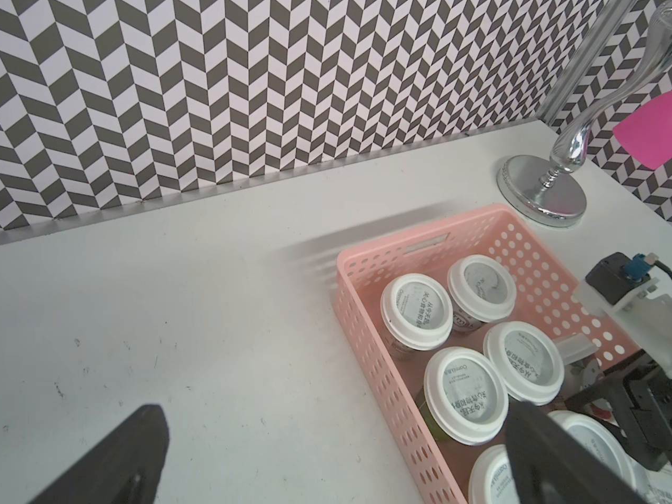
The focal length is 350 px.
### In terms of width, is the yogurt cup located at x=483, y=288 larger than 4.3cm?
Yes.

### Which way does the salmon-pink basket located at x=490, y=231 have to go in the picture to reach the cup lid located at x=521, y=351? Up or down?
Down.

### Imagine sliding the salmon-pink basket located at x=490, y=231 to where the yogurt cup located at x=483, y=288 is: how far left/right, up/down and forward/back does it go, by the camera's axes? Use cm. Round it.
5cm left, then 5cm down, then 9cm back.

